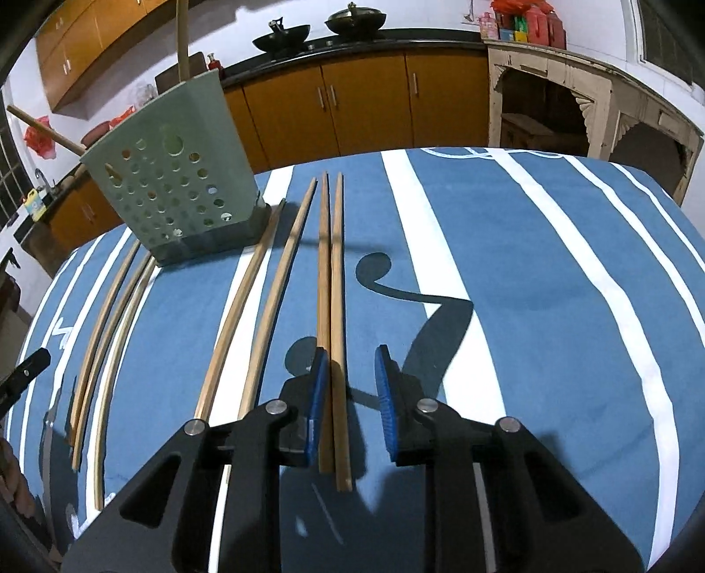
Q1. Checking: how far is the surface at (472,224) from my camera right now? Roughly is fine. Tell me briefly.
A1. The surface at (472,224) sits 0.19 meters from the camera.

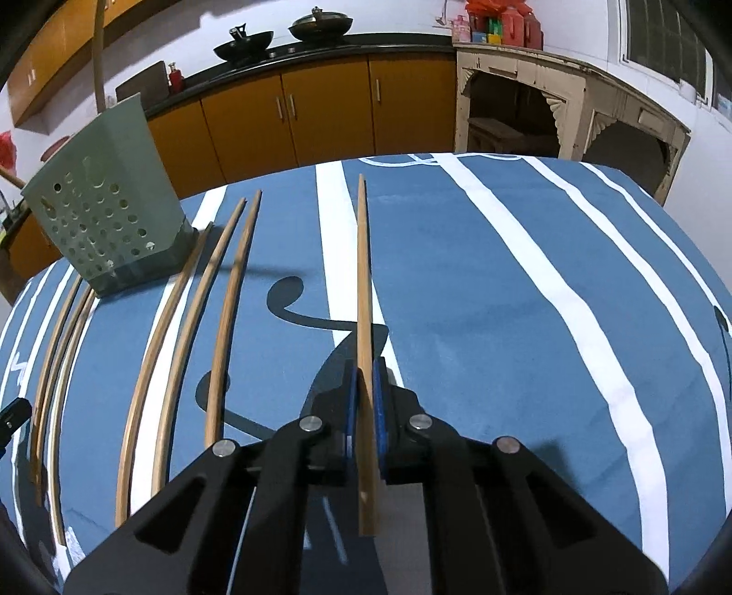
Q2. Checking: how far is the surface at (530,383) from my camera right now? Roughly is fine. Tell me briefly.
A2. The surface at (530,383) sits 0.12 meters from the camera.

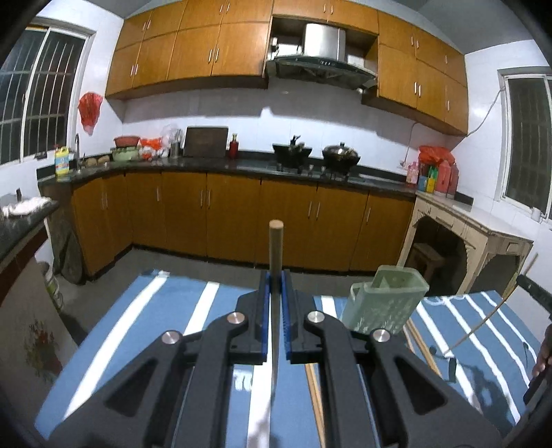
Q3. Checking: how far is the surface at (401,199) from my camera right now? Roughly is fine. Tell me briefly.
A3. The surface at (401,199) sits 1.39 meters from the camera.

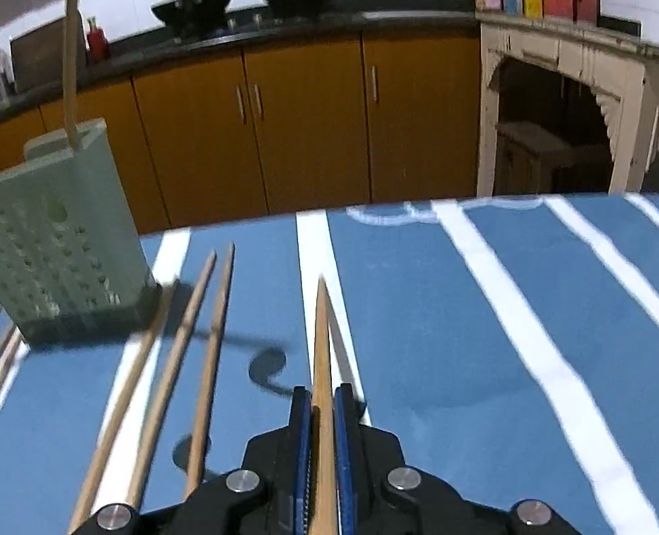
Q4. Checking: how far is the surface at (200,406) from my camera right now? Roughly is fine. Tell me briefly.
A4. The surface at (200,406) sits 0.23 meters from the camera.

